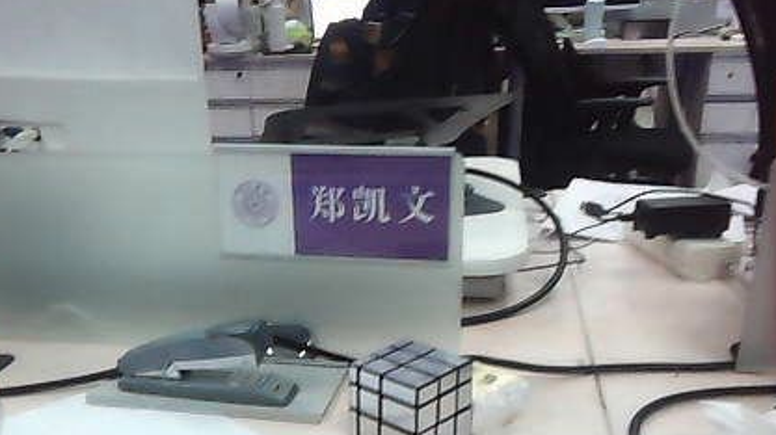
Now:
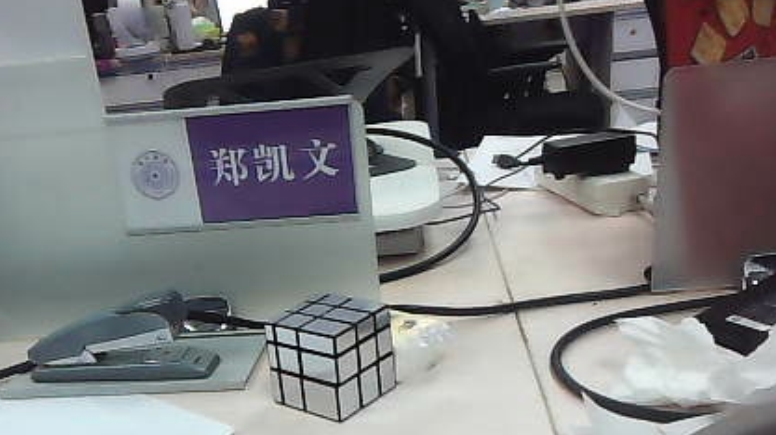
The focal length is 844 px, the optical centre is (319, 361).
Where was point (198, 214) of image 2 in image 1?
[292, 245]
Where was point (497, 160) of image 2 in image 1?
[585, 207]
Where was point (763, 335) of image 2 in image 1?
out of view
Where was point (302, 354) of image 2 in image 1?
[383, 399]
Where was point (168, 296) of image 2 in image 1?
[256, 325]
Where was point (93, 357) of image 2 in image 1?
[179, 374]
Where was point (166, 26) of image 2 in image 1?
[260, 26]
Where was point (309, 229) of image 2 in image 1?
[398, 271]
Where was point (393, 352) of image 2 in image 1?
[471, 405]
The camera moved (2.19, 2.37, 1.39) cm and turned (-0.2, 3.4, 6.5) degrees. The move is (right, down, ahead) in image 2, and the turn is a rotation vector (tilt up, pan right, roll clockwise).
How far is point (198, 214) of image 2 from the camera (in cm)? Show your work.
In image 1: (292, 245)
Lens distortion: small
Corrected for the turn = (292, 245) rotated by (0.2, -3.4, -6.5) degrees = (229, 248)
Shift in y = 248 - 214 = 34 px
Pixels from centre = 248 - 361 = -113 px
Depth = (focal length · move down - pixels from centre · move ahead) / shift = (844 · 2.37 - (-113) · 1.39) / 34 = (2000.28 - (-157.07)) / 34 = 2157.35 / 34 = 63.5 cm
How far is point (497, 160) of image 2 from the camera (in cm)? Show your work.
In image 1: (585, 207)
Lens distortion: small
Corrected for the turn = (585, 207) rotated by (0.2, -3.4, -6.5) degrees = (512, 181)
Shift in y = 181 - 160 = 21 px
Pixels from centre = 181 - 361 = -180 px
Depth = (focal length · move down - pixels from centre · move ahead) / shift = (844 · 2.37 - (-180) · 1.39) / 21 = (2000.28 - (-250.2)) / 21 = 2250.48 / 21 = 107.2 cm
